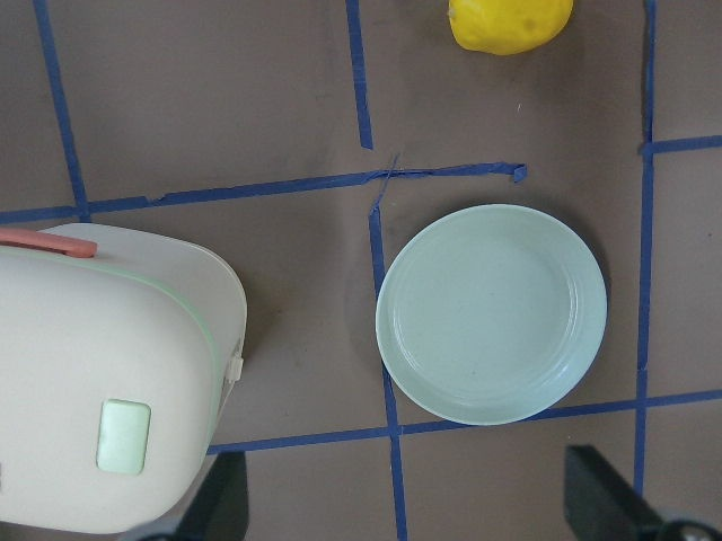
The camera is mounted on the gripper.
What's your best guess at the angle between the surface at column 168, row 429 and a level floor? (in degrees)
19
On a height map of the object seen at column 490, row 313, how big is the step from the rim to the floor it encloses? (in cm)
1.4
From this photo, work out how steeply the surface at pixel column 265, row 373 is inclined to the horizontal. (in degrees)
0
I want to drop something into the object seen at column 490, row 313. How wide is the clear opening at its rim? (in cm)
18.9
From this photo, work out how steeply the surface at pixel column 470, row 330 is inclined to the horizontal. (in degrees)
1
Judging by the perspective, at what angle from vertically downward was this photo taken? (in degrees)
14
